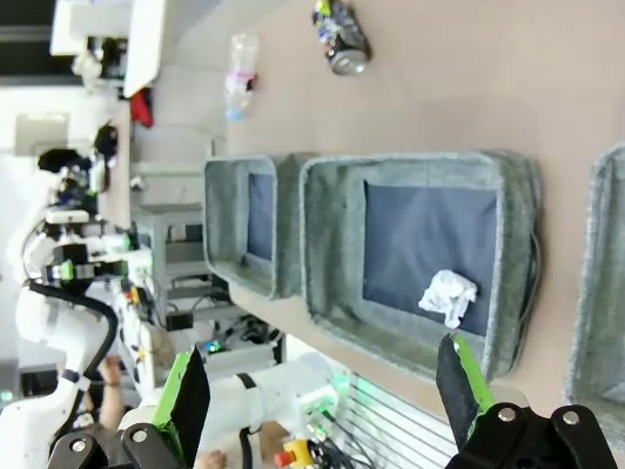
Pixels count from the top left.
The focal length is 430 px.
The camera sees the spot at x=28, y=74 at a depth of 466.7 cm.
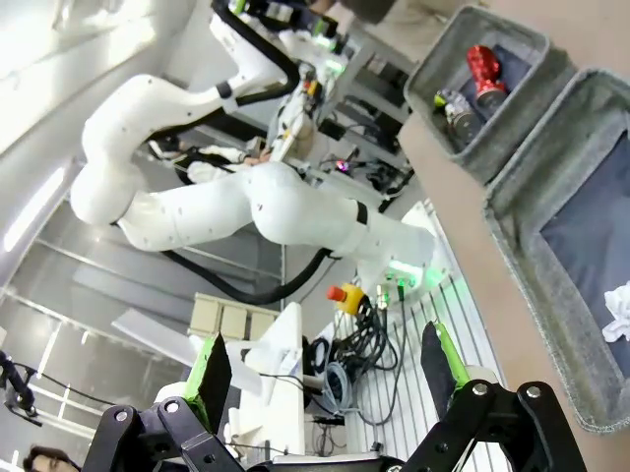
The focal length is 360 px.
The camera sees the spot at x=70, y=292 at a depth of 243.2 cm.
